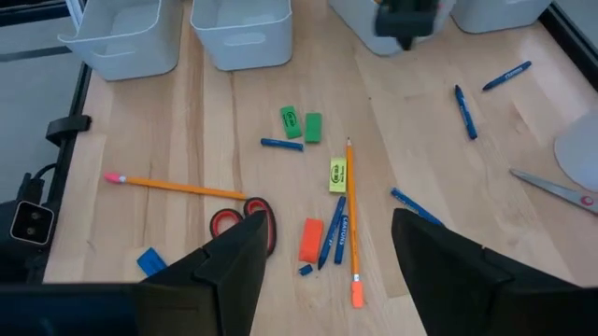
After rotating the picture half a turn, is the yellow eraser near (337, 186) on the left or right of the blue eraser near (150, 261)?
left

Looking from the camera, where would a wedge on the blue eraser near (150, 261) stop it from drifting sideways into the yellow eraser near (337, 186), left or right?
right

